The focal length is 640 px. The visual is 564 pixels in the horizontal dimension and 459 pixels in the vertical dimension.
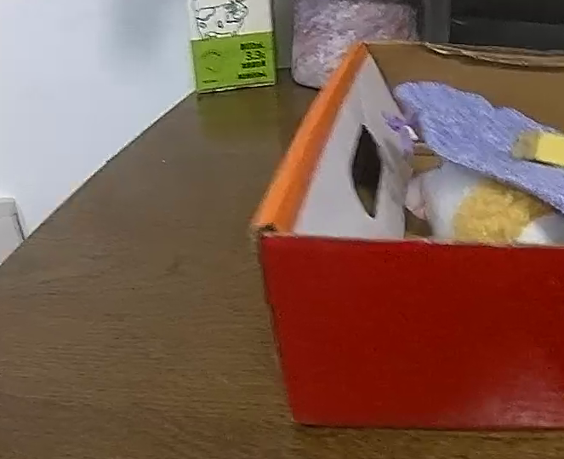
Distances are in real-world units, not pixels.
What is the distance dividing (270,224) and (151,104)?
0.579 meters

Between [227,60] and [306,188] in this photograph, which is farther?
[227,60]

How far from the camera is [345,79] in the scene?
0.966ft

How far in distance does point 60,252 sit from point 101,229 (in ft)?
0.092

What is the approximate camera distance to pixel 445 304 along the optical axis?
0.532ft

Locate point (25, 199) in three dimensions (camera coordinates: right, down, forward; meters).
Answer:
(-0.361, -0.050, 0.837)

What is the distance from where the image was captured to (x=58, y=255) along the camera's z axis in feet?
1.096

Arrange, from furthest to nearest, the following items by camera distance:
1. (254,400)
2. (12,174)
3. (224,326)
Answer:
(12,174), (224,326), (254,400)

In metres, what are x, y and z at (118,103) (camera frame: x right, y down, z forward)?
(-0.195, -0.149, 0.724)

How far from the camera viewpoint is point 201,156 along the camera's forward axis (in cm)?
43.1

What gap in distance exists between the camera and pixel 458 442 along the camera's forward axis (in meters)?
0.185

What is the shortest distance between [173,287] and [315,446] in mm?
121

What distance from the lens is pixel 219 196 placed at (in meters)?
0.369

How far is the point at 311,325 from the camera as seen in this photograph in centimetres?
17.6

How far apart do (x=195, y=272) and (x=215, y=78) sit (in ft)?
1.000

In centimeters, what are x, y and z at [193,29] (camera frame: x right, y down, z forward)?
(-8.3, -17.5, 53.9)

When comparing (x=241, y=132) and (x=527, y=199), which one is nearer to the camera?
(x=527, y=199)

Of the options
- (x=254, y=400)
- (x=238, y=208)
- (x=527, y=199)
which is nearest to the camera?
(x=527, y=199)

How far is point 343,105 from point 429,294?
0.436ft

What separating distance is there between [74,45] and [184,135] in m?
0.326

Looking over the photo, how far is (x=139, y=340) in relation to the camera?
0.258 m

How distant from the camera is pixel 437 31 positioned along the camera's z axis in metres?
0.547

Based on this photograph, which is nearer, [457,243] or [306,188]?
[457,243]
